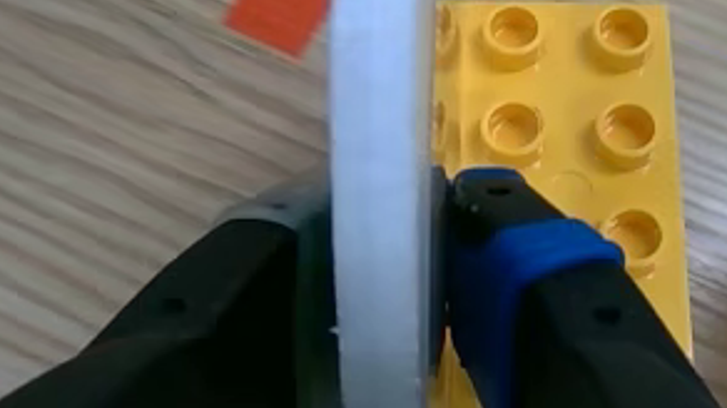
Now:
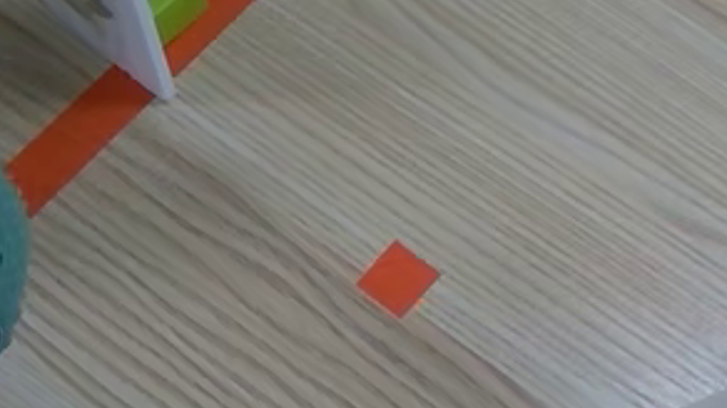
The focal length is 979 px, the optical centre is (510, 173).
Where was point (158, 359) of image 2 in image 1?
out of view
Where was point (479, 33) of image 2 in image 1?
out of view
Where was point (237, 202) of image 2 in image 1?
out of view
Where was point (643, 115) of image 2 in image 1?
out of view
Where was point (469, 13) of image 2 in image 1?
out of view
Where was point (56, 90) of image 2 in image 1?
out of view
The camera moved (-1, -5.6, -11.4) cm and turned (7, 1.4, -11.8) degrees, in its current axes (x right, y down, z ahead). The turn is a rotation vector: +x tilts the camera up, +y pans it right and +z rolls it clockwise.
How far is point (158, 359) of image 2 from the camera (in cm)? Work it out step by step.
Match in image 1: out of view, so can't triangulate
Depth ≈ 30.4 cm
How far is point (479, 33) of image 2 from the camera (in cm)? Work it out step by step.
Match in image 1: out of view, so can't triangulate
Depth ≈ 36.7 cm
